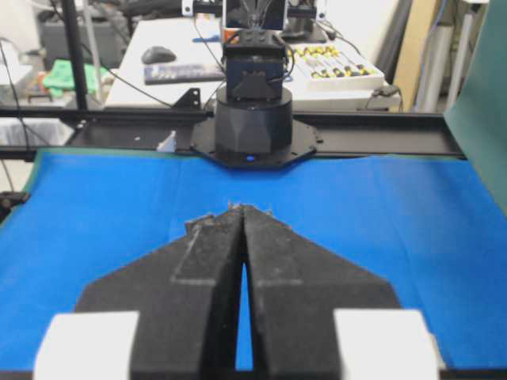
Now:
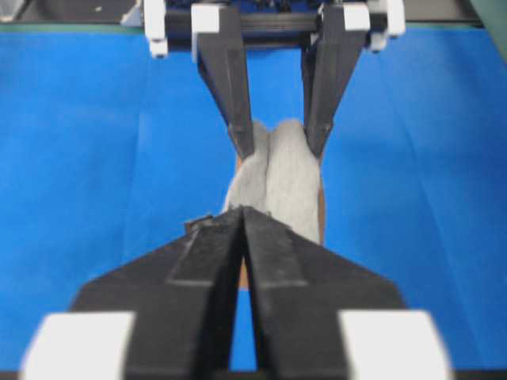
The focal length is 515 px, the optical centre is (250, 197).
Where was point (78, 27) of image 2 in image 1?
[120, 151]
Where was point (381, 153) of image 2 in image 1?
[378, 256]
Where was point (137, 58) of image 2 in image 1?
[168, 177]
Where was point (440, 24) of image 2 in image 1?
[428, 156]
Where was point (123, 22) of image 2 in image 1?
[159, 148]
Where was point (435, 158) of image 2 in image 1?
[426, 261]
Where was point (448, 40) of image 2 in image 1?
[435, 169]
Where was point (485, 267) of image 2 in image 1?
[473, 351]
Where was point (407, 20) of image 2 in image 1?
[399, 153]
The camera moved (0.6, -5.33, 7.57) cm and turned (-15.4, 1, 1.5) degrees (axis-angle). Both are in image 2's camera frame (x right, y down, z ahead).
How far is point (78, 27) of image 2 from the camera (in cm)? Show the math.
Match in image 1: (120, 151)
Lens distortion: small
With the camera's turn undone = (120, 151) rotated by (15.4, -1, -1.5) degrees = (99, 8)
Shift in x = 99 - 78 = 21 px
Pixels from centre = 99 - 250 = -151 px
Depth = (focal length * move right - pixels from centre * move ahead) / shift = (515 * 0.6 - (-151) * 7.57) / 21 = (309 - (-1143.07)) / 21 = 1452.07 / 21 = 69.1 cm
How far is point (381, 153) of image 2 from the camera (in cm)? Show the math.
Match in image 1: (378, 256)
Lens distortion: small
With the camera's turn undone = (378, 256) rotated by (15.4, -1, -1.5) degrees = (369, 113)
Shift in y = 113 - 153 = -40 px
Pixels from centre = 113 - 197 = -84 px
Depth = (focal length * move down - pixels from centre * move ahead) / shift = (515 * (-5.33) - (-84) * 7.57) / (-40) = (-2744.95 - (-635.88)) / (-40) = -2109.07 / (-40) = 52.7 cm
